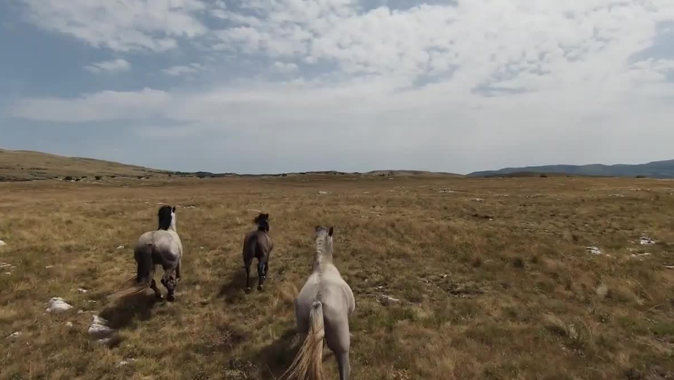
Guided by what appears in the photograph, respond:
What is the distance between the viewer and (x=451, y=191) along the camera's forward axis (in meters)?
48.8

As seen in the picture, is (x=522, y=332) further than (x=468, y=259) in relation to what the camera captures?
No

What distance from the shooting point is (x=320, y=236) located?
9745mm

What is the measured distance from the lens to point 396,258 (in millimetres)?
15955

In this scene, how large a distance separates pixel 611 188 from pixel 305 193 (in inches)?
1554

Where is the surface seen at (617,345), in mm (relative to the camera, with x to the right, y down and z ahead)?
(6833, 3791, 8606)

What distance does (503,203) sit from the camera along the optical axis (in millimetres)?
33392

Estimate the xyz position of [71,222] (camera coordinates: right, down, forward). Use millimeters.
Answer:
(-15377, 1904, 20882)

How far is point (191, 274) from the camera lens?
1356 cm

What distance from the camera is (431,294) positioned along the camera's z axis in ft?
40.4

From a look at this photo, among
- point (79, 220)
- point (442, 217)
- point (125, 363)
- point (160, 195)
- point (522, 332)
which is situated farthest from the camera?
point (160, 195)

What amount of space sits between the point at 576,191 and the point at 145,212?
150 ft

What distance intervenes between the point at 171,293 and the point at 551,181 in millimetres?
68161

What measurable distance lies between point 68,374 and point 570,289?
48.6 ft

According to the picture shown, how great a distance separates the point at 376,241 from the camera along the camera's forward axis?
1812 cm

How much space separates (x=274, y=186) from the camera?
7156 centimetres

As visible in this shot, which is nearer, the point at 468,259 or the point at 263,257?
the point at 263,257

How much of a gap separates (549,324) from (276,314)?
7.64m

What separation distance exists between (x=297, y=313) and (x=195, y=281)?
23.5 ft

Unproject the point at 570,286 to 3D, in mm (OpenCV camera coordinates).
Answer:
(8400, 3486, 12738)

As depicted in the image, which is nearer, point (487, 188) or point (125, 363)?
point (125, 363)

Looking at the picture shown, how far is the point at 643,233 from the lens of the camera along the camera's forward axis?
1999 cm

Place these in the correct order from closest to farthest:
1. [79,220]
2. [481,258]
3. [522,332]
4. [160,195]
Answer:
[522,332] → [481,258] → [79,220] → [160,195]
